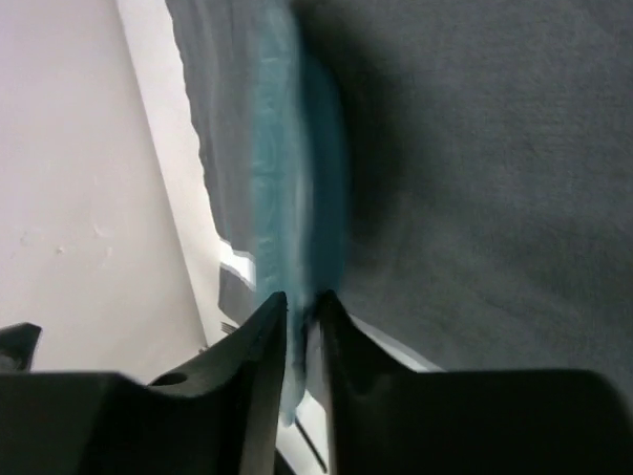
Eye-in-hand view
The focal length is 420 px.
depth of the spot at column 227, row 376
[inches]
Along the camera's viewing axis, the spot at column 227, row 376 is 2.9 inches out.
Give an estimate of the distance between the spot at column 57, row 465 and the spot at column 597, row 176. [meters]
Straight-line distance, the spot at column 57, row 465 to the spot at column 597, row 176: 0.129 meters.
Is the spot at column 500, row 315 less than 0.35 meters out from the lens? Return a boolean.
true
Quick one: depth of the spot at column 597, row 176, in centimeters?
In this image, the depth of the spot at column 597, row 176 is roughly 11.0 centimeters.
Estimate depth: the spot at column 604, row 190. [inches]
From the viewpoint of this photo, the spot at column 604, row 190 is 4.3 inches away.
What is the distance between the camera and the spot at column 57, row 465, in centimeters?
In camera coordinates, the spot at column 57, row 465 has a depth of 2.9 centimeters.
